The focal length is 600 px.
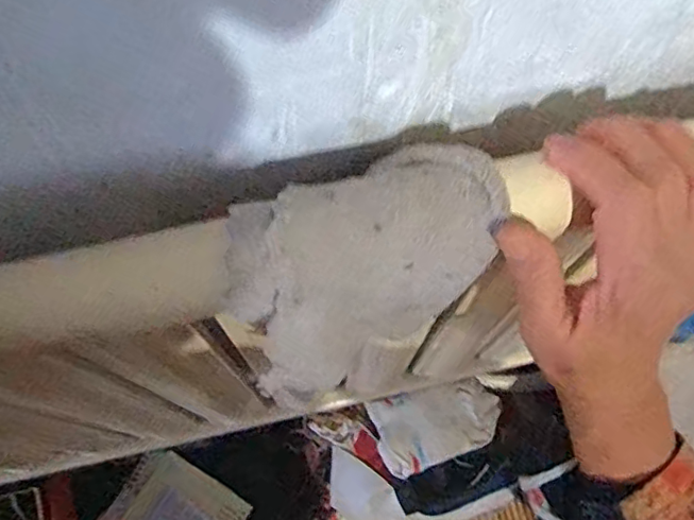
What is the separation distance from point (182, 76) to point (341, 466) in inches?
30.06

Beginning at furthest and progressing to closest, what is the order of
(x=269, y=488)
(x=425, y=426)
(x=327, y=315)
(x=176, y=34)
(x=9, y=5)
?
(x=269, y=488), (x=425, y=426), (x=327, y=315), (x=176, y=34), (x=9, y=5)

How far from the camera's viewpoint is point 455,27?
0.816ft

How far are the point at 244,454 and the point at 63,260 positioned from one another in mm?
664

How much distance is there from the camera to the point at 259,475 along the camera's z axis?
87.8 centimetres

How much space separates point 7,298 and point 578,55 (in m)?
0.28

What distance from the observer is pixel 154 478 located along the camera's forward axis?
2.813 feet

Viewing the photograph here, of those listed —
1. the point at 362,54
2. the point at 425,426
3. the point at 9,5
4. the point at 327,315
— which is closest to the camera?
the point at 9,5

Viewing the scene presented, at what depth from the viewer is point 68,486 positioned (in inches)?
32.33

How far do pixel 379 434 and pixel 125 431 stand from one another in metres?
0.33

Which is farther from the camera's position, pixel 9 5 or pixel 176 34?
pixel 176 34

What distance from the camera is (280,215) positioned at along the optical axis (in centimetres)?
25.6

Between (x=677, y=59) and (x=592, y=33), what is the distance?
6.8 cm

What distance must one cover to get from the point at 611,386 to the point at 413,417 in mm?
539

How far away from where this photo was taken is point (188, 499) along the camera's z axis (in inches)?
34.07

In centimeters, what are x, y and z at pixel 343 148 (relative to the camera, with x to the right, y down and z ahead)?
(-0.2, -5.8, 31.1)

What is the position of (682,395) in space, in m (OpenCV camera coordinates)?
(0.351, 0.142, 0.644)

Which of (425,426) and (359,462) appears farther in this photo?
(359,462)

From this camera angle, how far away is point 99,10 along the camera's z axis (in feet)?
0.65

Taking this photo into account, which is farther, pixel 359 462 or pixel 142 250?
pixel 359 462

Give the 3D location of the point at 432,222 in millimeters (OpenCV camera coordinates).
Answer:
(36, -16, 260)

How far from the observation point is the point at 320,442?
89.3 cm

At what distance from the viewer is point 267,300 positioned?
267 millimetres
